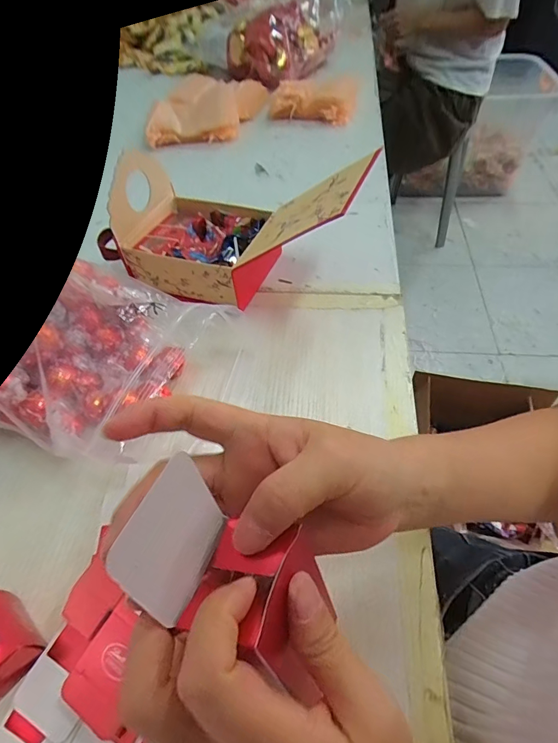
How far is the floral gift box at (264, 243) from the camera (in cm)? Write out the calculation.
Endpoints: (107, 200), (354, 198)
Actual span ≈ 26.3 cm
Apparent span = √((354 - 107)² + (200 - 198)²) = 247 px
Focal length ≈ 410 px
Depth = focal length · actual span / apparent span = 410 · 26.3 / 247 = 43.7 cm
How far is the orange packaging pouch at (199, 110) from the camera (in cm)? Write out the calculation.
Endpoints: (149, 114), (266, 103)
Actual span ≈ 22.1 cm
Apparent span = √((266 - 149)² + (114 - 103)²) = 118 px
Depth = focal length · actual span / apparent span = 410 · 22.1 / 118 = 76.8 cm
